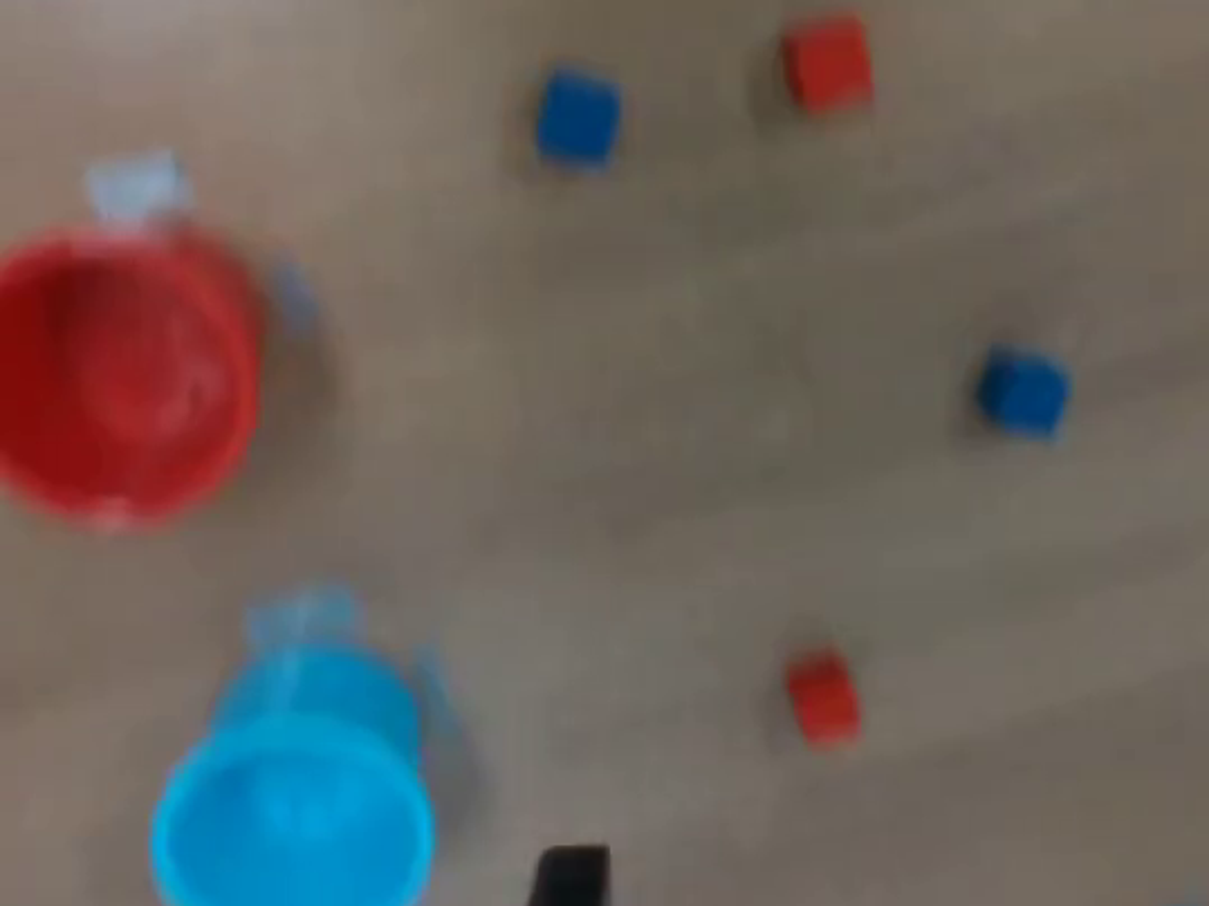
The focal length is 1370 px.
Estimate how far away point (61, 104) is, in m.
0.486
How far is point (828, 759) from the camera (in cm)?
62.9
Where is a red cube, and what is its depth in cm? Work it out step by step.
Pixel: (824, 52)
Endpoints: (820, 21), (835, 107)
Size in pixels = √((835 - 820)² + (107 - 21)²) = 87 px
True size ≈ 3.2 cm
Depth = focal length · true size / size in pixels = 1370 · 3.2 / 87 = 50.4 cm
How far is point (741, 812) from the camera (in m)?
0.630
